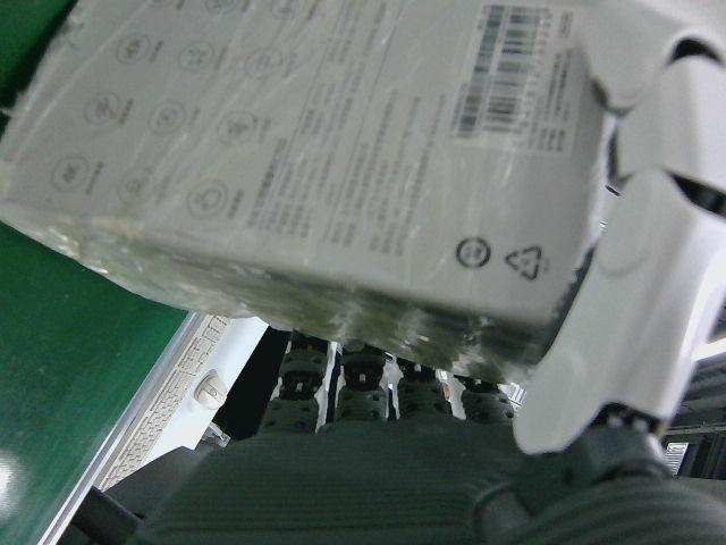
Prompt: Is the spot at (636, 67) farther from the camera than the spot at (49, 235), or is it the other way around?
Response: the spot at (49, 235)

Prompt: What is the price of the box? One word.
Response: Unknown

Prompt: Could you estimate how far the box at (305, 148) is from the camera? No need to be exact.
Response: 113 mm

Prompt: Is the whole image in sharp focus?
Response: No, parts are blurry

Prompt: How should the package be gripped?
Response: Firmly, without crushing it

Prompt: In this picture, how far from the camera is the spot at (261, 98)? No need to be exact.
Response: 121 mm

